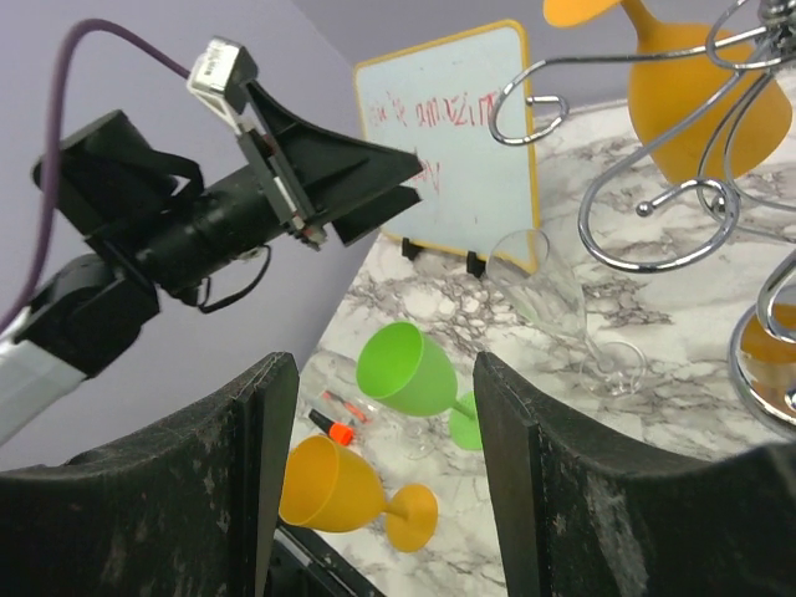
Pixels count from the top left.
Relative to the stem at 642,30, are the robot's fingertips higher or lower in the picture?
lower
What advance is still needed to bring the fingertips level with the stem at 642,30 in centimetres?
approx. 21.1 cm
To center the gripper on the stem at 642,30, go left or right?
right
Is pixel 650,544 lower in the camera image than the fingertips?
yes
